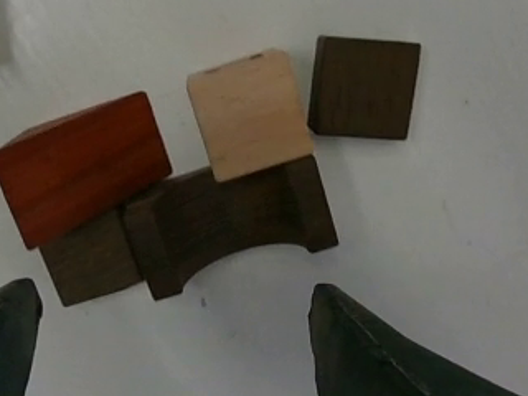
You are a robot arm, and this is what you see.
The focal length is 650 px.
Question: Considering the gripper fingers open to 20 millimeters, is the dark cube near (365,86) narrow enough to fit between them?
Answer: no

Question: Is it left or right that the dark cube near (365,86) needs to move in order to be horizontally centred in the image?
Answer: left

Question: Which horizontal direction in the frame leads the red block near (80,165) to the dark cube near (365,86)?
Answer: right

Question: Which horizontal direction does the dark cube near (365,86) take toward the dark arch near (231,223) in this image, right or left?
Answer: left

